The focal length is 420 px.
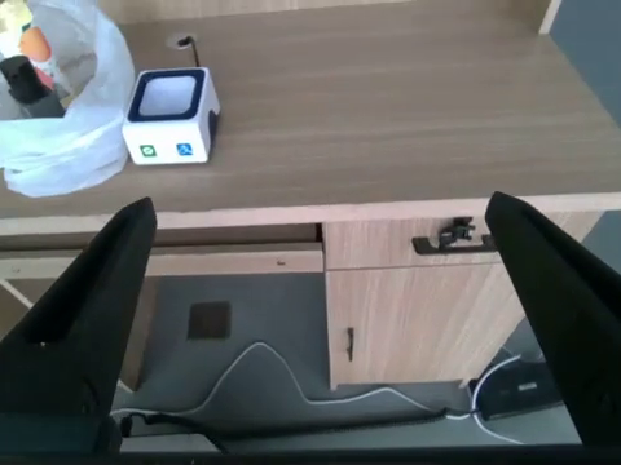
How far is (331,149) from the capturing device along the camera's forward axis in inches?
20.68

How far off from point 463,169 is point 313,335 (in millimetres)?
701

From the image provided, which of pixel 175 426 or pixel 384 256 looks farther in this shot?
pixel 175 426

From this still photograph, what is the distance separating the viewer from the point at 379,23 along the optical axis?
0.712 meters

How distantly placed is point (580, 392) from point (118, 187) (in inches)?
20.05

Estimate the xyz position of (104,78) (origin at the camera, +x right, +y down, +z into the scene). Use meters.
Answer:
(-0.259, -0.194, 0.501)

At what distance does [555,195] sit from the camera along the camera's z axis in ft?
1.538

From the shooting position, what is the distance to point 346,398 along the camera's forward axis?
1.120 m

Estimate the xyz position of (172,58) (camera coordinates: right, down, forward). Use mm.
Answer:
(-232, -291, 677)

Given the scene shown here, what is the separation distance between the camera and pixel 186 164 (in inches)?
20.34

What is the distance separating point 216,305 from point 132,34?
693 mm

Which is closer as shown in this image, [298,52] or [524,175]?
[524,175]

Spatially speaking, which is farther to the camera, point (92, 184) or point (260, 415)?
point (260, 415)

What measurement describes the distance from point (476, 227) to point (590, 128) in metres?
0.189

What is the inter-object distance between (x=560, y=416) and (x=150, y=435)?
3.399 feet

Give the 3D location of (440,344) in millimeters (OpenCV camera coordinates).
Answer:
(260, 226, 859)

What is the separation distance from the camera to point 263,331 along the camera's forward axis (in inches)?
43.01

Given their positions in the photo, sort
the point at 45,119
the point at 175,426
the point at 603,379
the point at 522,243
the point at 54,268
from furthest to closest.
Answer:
the point at 175,426
the point at 54,268
the point at 45,119
the point at 522,243
the point at 603,379

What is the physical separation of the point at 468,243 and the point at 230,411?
72.4cm

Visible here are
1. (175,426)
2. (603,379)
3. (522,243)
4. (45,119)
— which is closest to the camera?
(603,379)

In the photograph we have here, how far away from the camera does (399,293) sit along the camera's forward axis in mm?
677

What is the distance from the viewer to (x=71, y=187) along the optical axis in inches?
18.97

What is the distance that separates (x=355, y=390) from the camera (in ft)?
3.724
